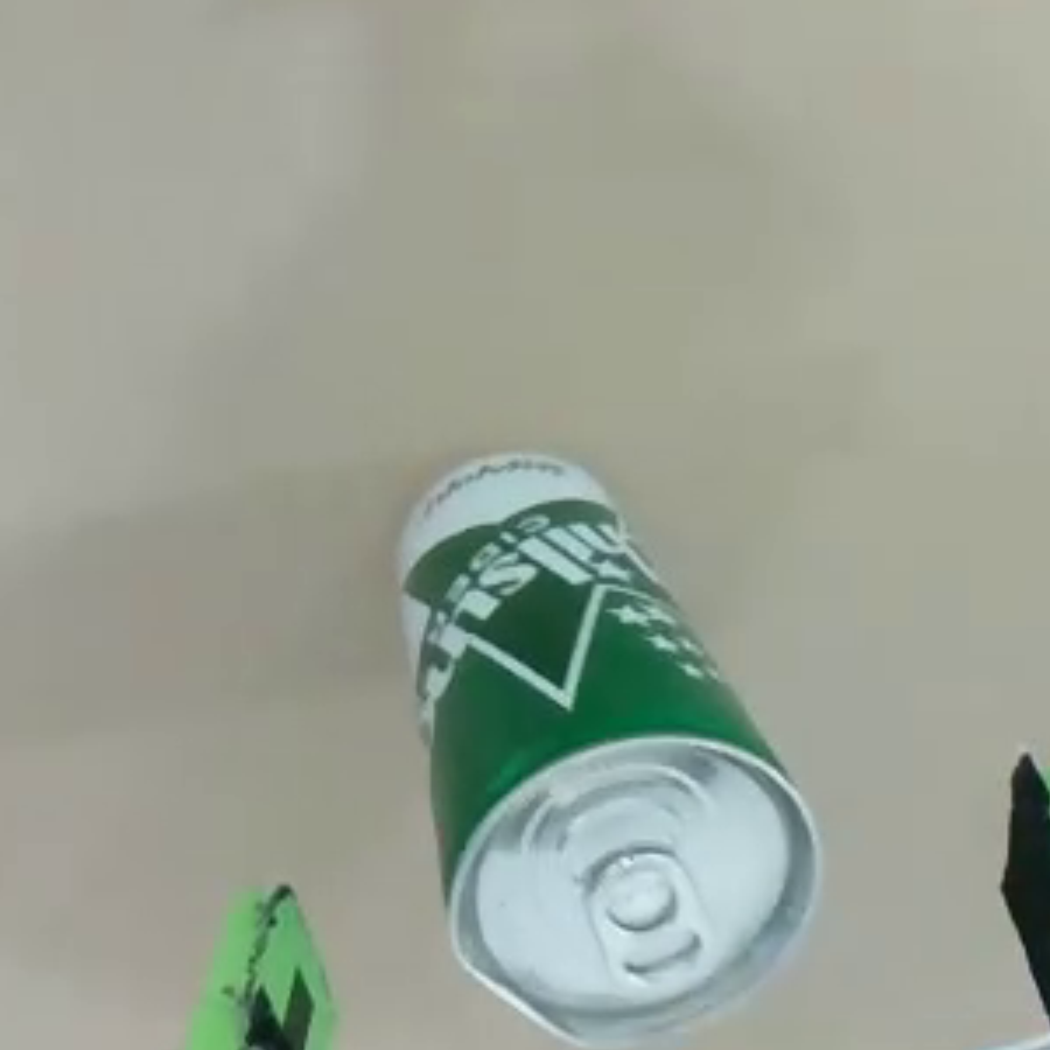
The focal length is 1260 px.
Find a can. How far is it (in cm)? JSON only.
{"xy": [593, 750], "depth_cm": 15.8}
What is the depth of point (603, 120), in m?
0.257
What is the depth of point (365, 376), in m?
0.267
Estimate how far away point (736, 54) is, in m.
0.257
